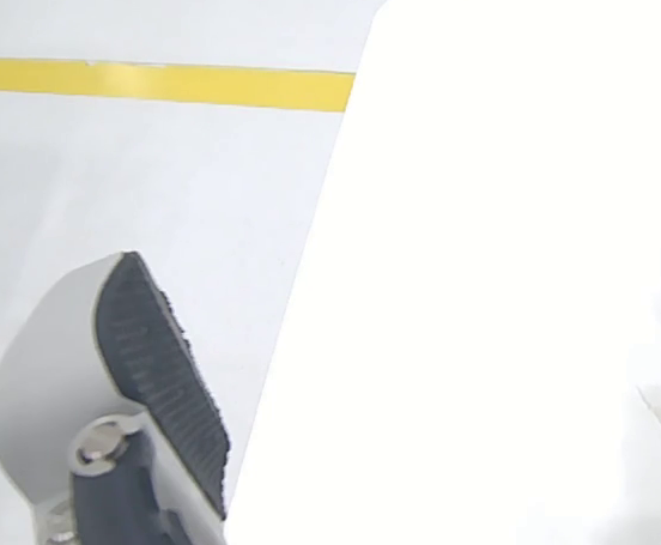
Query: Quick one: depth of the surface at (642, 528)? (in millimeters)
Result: The distance from the camera to the surface at (642, 528) is 316mm.
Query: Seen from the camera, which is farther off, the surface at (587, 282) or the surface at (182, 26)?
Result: In this photo, of the surface at (587, 282) and the surface at (182, 26), the more distant one is the surface at (182, 26).
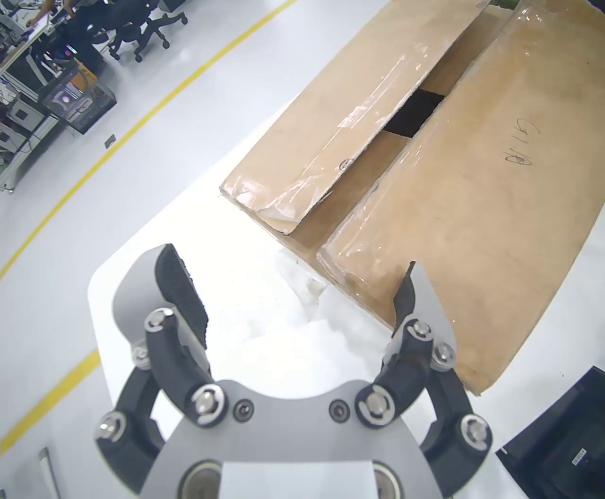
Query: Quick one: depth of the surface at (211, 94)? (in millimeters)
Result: The distance from the camera to the surface at (211, 94) is 1591mm.
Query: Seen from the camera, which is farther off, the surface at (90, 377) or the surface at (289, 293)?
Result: In this photo, of the surface at (90, 377) and the surface at (289, 293), the more distant one is the surface at (90, 377).
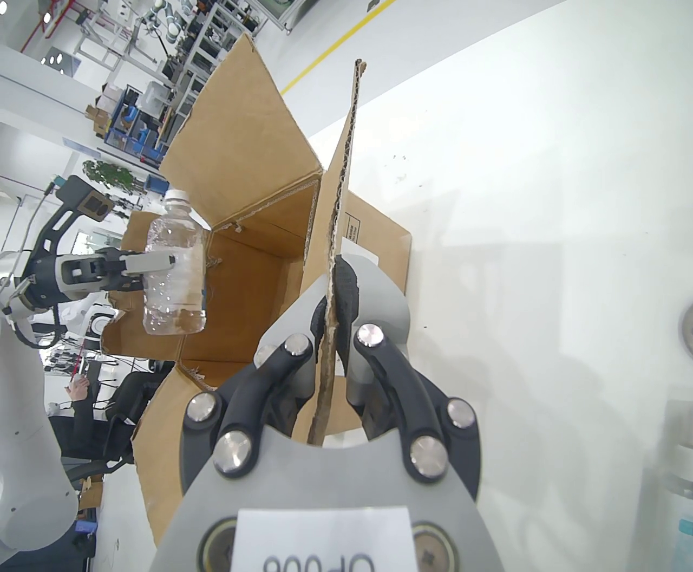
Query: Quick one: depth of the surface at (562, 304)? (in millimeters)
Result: The distance from the camera to the surface at (562, 304) is 211mm.
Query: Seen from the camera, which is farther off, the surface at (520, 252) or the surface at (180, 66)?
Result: In this photo, of the surface at (520, 252) and the surface at (180, 66), the more distant one is the surface at (180, 66).
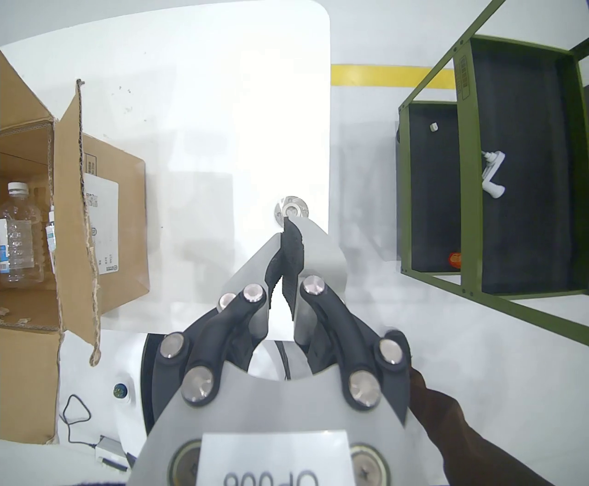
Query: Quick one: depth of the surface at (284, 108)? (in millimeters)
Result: The distance from the camera to the surface at (284, 108) is 366mm.
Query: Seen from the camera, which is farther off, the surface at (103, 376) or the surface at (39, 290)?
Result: In this photo, of the surface at (103, 376) and the surface at (39, 290), the more distant one is the surface at (103, 376).
